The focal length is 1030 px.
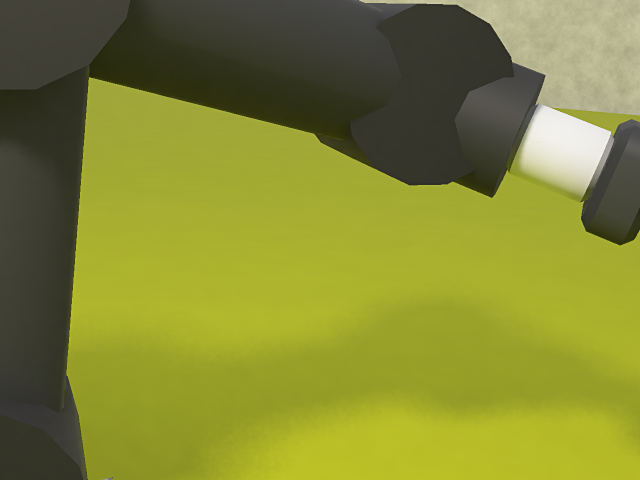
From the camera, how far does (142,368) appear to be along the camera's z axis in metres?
0.848

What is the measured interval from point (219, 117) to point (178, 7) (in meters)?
2.437

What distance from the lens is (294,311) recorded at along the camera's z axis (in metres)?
1.026

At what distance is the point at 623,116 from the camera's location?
332.5cm

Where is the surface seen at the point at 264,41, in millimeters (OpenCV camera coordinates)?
(-24, -85, 442)

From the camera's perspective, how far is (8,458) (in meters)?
0.381

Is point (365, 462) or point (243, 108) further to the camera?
point (365, 462)

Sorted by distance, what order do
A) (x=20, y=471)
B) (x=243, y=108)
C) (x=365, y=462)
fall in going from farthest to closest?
(x=365, y=462) → (x=243, y=108) → (x=20, y=471)

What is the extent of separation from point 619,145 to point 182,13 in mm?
223

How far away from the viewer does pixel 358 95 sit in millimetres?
492

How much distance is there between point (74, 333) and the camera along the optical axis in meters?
0.931

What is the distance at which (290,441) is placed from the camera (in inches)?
28.17

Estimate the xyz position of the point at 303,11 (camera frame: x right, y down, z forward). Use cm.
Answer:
(-0.7, -10.2, 45.8)

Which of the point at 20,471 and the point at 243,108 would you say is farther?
the point at 243,108

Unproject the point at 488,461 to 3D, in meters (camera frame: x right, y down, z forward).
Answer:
(0.114, 0.150, 0.696)

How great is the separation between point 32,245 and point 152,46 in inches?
3.62

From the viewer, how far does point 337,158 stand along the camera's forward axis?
2.115m

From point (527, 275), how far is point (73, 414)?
0.840 metres

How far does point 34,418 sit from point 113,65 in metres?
0.141

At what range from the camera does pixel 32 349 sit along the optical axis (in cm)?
39.5

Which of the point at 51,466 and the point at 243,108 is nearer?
the point at 51,466

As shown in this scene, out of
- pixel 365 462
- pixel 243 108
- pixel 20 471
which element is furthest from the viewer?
pixel 365 462

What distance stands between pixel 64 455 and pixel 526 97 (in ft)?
0.929
